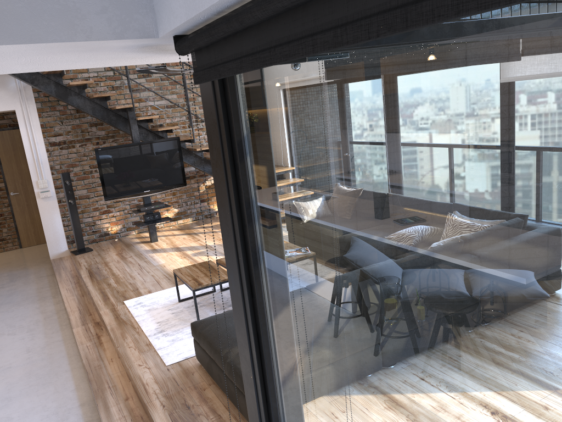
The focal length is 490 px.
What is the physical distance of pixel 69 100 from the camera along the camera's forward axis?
6.83m

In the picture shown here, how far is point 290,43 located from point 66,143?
7323 millimetres

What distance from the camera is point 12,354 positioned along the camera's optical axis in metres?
4.68

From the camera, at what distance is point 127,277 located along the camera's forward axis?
19.3 feet

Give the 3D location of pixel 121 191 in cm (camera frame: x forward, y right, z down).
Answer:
(690, -227, -38)

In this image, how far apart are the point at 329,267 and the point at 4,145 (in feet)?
29.5

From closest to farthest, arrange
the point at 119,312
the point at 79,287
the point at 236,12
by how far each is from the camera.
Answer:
the point at 236,12, the point at 119,312, the point at 79,287

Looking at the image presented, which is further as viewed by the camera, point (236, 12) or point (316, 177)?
point (316, 177)

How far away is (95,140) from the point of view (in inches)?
296

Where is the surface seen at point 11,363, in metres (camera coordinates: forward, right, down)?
(4.50, -2.49, 1.34)

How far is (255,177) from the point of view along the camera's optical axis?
4.22ft

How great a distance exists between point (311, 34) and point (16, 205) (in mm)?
9241

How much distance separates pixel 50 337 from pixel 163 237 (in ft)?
9.34

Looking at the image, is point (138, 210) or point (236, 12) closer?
point (236, 12)

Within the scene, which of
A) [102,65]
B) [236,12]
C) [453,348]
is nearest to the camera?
[453,348]

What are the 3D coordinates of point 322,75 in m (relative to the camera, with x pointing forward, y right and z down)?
(0.92, 0.08, -0.27)

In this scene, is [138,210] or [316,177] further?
[138,210]

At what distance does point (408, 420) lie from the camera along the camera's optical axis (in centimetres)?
92

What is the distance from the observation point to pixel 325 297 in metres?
1.09

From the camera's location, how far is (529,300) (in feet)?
2.07

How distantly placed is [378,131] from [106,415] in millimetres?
3262

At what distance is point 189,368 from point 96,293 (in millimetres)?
2307

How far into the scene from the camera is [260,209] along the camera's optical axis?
4.27ft
